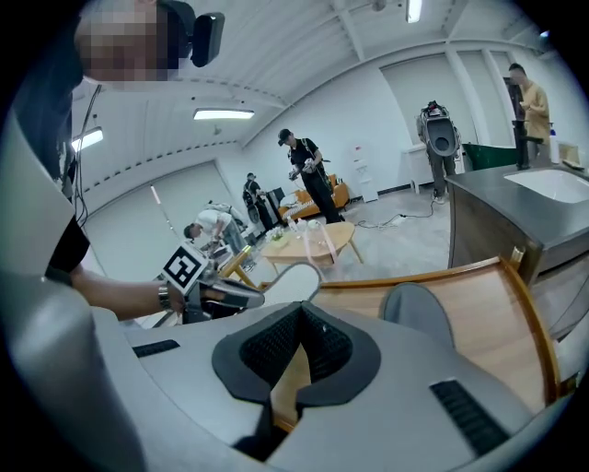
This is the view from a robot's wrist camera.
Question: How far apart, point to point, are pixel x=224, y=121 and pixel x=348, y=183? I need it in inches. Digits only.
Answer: 121

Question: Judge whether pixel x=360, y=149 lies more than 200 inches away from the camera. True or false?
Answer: False.

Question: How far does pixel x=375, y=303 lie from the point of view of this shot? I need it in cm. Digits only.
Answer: 23

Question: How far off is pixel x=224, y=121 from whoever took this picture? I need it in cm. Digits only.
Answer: 224

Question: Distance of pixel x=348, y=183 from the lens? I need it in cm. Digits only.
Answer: 295

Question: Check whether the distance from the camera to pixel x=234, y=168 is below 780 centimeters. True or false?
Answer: True.

